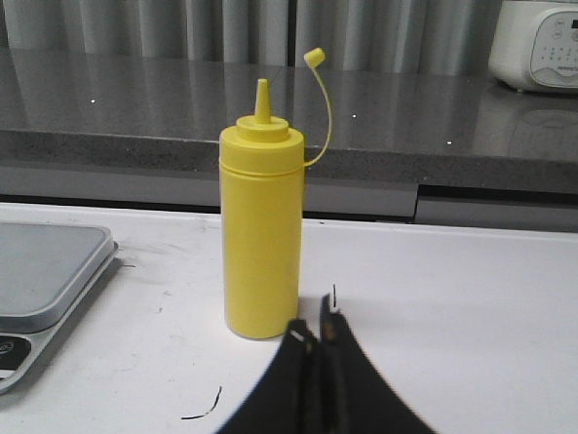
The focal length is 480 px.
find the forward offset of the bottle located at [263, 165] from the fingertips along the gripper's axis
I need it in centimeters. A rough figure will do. The bottle located at [263, 165] is 22 centimeters ahead.
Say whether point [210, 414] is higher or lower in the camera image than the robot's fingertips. Point [210, 414] is lower in the camera image.
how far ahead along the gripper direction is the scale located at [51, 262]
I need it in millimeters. Approx. 277 millimeters.
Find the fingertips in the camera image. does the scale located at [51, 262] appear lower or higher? In the camera image, the scale located at [51, 262] appears higher than the fingertips.
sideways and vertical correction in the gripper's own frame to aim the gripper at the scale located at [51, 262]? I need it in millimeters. You'd move 226 millimeters to the left and 107 millimeters down.
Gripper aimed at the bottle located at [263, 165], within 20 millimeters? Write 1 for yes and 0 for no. 0
